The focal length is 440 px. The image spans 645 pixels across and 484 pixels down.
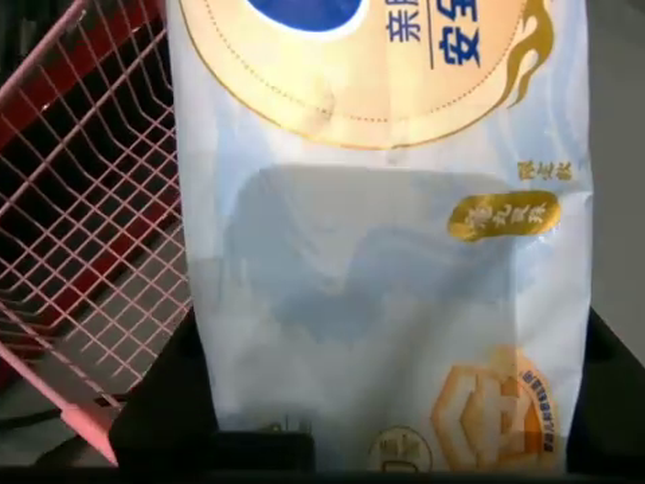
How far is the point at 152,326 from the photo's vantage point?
42.71 inches

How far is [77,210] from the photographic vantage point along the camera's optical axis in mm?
1035

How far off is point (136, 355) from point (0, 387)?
1.039 feet

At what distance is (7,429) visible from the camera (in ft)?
3.390

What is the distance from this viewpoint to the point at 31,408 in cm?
105.0

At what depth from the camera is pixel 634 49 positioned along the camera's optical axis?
1.150 m

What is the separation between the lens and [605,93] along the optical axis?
1.122m

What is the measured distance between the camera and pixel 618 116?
1106mm

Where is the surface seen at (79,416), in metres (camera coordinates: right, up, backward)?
(-0.187, -0.135, -0.344)

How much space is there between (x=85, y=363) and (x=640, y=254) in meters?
1.358

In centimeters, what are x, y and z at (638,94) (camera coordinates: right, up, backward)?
(84.0, 39.1, -111.8)

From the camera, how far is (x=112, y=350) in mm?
1061

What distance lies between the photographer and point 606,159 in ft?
3.548

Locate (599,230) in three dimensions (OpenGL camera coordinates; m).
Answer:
(0.676, 0.027, -1.032)
